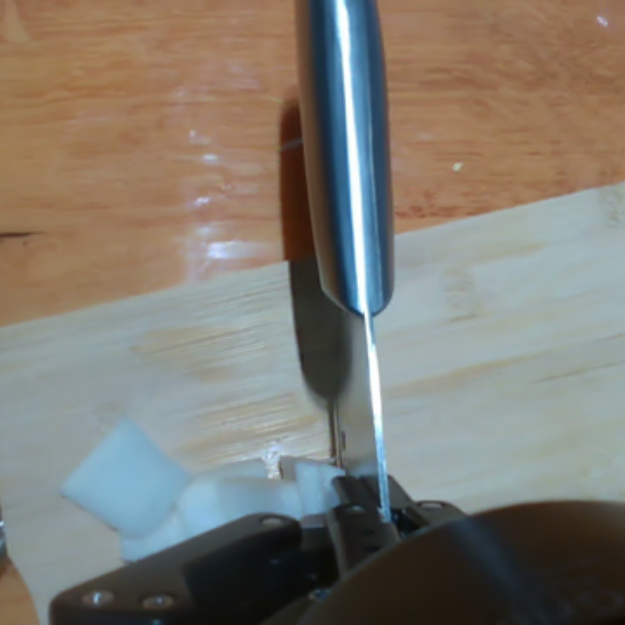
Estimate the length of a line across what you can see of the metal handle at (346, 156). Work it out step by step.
Physical span ≈ 1.9 cm
Endpoints: (306, 158), (388, 154)
Span in the image = √((388 − 306)² + (158 − 154)²) = 82 px
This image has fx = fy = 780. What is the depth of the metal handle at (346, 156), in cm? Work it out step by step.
Depth = focal length × physical span ÷ span in the image = 780 × 1.9 ÷ 82 = 18.1 cm
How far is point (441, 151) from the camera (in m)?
0.312
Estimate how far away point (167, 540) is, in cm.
26.4
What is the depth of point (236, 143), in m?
0.314
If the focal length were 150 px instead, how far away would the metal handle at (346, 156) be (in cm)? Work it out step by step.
Depth = focal length × physical span ÷ span in the image = 150 × 1.9 ÷ 82 = 3.5 cm
